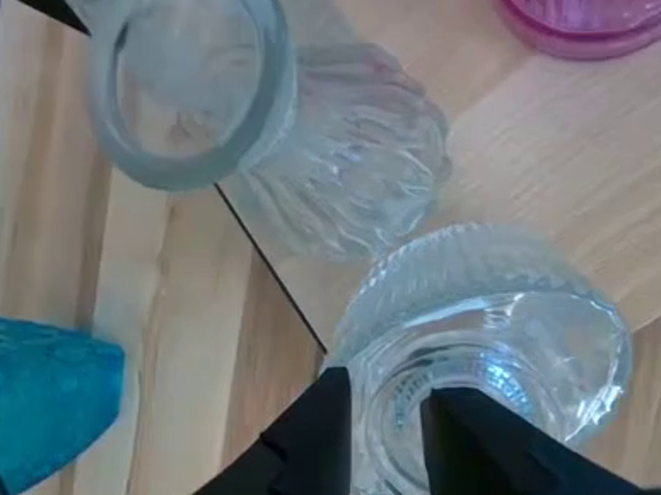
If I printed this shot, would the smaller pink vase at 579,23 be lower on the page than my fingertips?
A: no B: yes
A
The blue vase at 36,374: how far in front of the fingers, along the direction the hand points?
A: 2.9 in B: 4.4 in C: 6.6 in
B
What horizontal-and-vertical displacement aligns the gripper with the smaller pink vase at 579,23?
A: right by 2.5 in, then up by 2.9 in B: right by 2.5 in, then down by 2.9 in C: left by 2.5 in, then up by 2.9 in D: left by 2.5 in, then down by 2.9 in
A
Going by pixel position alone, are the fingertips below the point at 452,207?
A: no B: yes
B
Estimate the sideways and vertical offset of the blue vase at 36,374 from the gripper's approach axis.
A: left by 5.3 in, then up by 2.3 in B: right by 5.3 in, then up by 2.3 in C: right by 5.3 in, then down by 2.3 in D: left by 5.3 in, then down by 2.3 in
D
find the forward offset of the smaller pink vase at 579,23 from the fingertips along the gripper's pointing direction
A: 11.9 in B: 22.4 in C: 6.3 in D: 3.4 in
D
